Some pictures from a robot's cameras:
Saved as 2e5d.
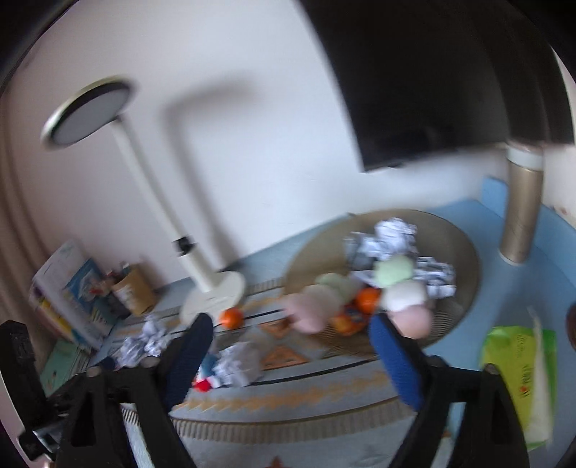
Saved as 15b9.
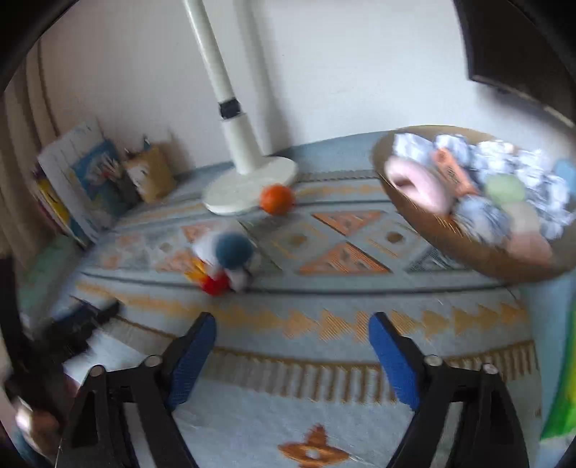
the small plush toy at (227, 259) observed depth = 196 mm.
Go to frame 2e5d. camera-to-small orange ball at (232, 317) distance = 347 mm.
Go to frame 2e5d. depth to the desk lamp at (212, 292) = 449 mm.
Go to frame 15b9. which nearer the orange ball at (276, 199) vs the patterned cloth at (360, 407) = The patterned cloth.
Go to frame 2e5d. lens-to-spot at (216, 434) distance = 209 mm.
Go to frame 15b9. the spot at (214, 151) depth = 421 mm.
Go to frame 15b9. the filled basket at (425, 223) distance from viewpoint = 129 mm.
